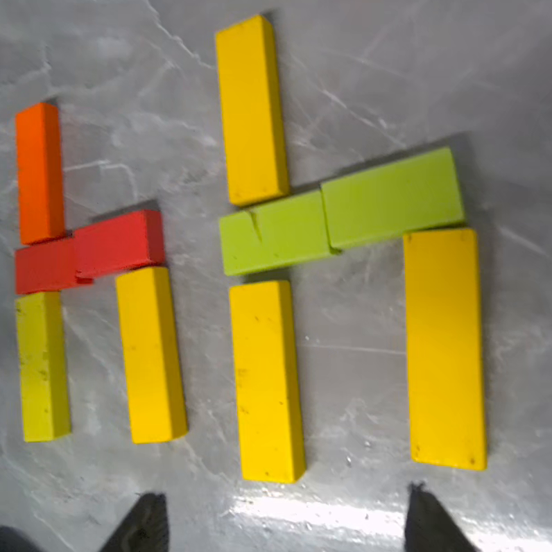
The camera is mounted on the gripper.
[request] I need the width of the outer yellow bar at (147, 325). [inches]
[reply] Approx. 1.2 inches.
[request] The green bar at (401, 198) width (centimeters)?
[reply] Approx. 3.0 centimeters.
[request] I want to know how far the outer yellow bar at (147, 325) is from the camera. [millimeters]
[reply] Approx. 264 millimeters.
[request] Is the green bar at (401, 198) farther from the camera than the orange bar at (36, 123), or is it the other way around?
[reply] The orange bar.
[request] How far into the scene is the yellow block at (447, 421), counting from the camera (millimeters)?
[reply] Approx. 191 millimeters.
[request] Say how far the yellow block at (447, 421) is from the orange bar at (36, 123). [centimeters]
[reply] Approx. 30.3 centimeters.
